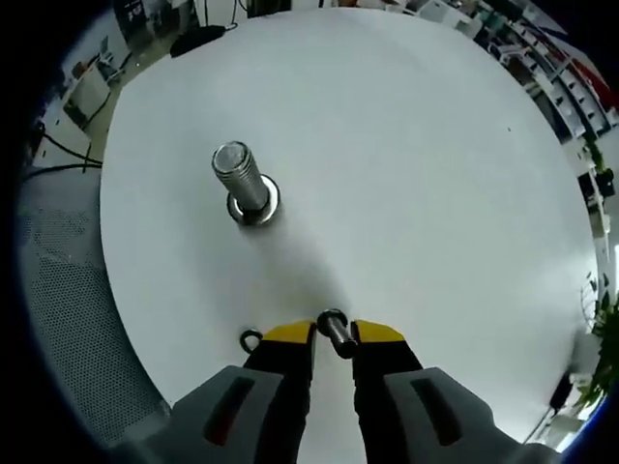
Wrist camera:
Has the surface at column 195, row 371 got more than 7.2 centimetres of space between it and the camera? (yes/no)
Yes.

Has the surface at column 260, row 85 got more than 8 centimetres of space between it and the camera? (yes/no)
Yes.

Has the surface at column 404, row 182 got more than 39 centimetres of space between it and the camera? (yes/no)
No.

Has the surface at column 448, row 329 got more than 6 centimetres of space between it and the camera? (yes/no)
Yes.

